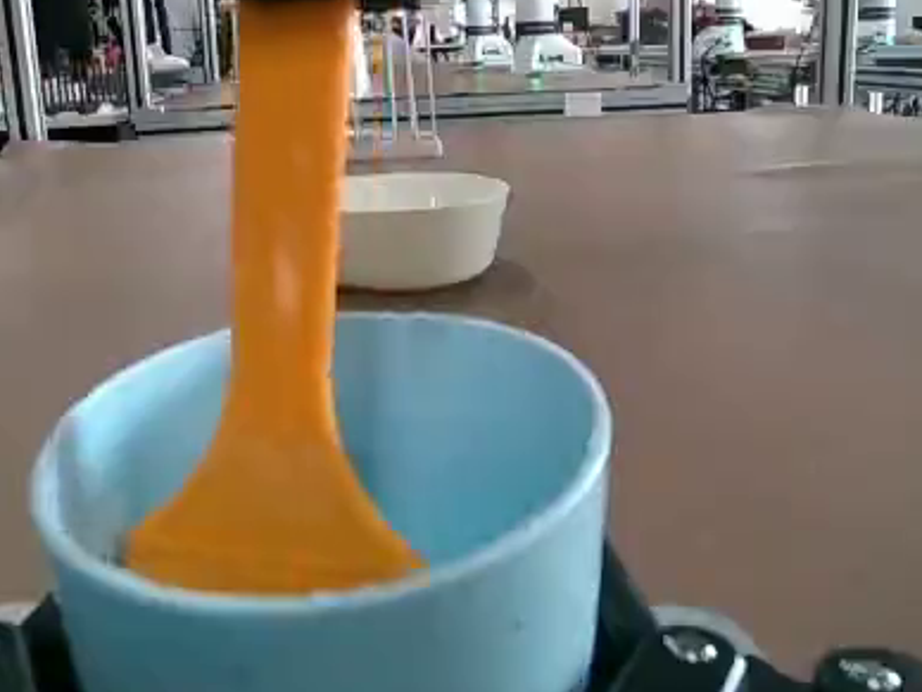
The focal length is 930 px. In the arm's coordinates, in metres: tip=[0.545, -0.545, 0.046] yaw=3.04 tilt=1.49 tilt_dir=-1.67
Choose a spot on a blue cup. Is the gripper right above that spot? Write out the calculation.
Blue cup: pixel (436, 683)
Where the gripper would land: (366, 538)
Gap right in the picture ~ 0.012 m
Gap up in the picture ~ -0.063 m
Picture right, in the arm's axes = (cos(yaw), sin(yaw)) = (cos(3.04), sin(3.04)) = (-0.995, 0.101)
Picture up, in the arm's axes = (-sin(yaw), cos(yaw)) = (-0.101, -0.995)
Move = gap right * picture right + gap up * picture up = 0.012 * (-0.995, 0.101) + (-0.063) * (-0.101, -0.995) = (-0.006, 0.064) m
New position = tip + move = (0.545, -0.545) + (-0.006, 0.064) = (0.539, -0.481) m
Length of the move = sqrt((-0.006)**2 + 0.064**2) = 0.064 m
Lined up (within 0.02 m)? 0.064 >= 0.02, so no
